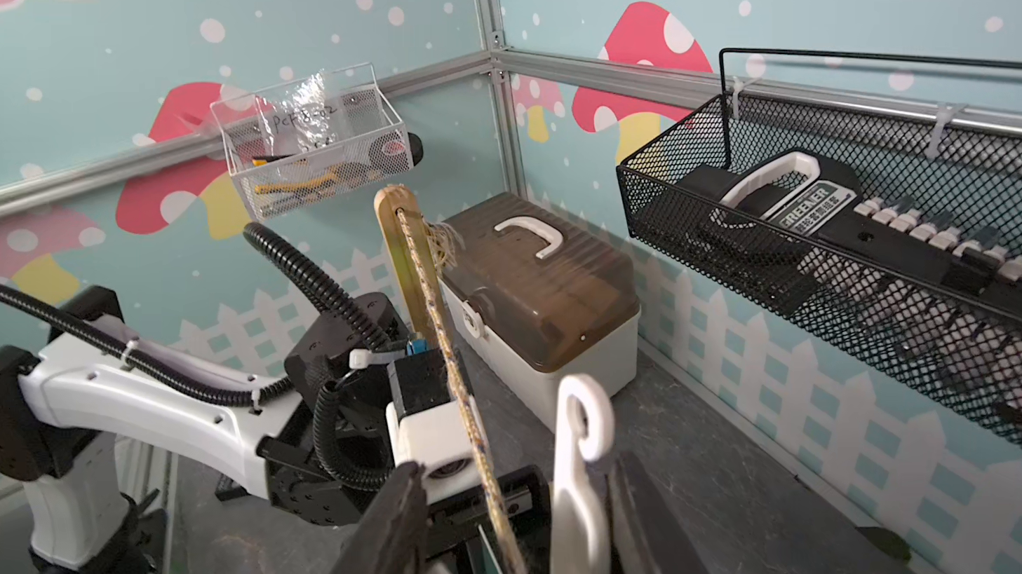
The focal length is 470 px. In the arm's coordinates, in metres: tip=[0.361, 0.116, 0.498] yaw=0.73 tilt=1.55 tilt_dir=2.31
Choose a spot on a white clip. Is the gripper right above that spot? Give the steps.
White clip: pixel (948, 113)
Going straight down, the gripper lands at: (535, 510)
Error right in the picture ≈ 0.303 m
Error up in the picture ≈ 0.277 m
Picture right, in the arm's axes = (cos(yaw), sin(yaw)) = (cos(0.73), sin(0.73)) = (0.745, 0.667)
Picture up, in the arm's axes = (-sin(yaw), cos(yaw)) = (-0.667, 0.745)
Move = error right × picture right + error up × picture up = 0.303 × (0.745, 0.667) + 0.277 × (-0.667, 0.745) = (0.041, 0.408) m
Goal = tip + move = (0.361, 0.116) + (0.041, 0.408) = (0.402, 0.524) m
Distance to move = √(0.041² + 0.408²) = 0.410 m
Lined up (within 0.02 m)? 0.410 ≥ 0.02, so no
